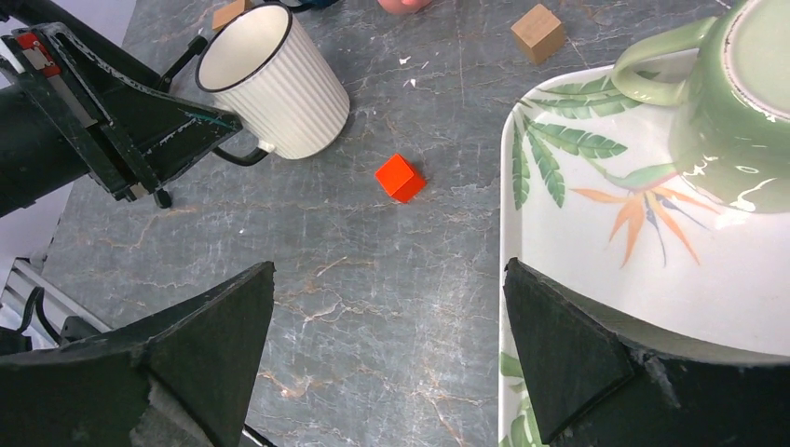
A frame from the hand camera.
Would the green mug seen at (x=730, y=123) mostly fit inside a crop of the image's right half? Yes
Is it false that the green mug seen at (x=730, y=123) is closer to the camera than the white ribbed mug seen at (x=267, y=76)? No
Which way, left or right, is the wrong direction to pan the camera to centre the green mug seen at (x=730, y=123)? Left
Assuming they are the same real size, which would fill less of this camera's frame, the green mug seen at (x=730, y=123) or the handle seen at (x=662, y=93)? The handle
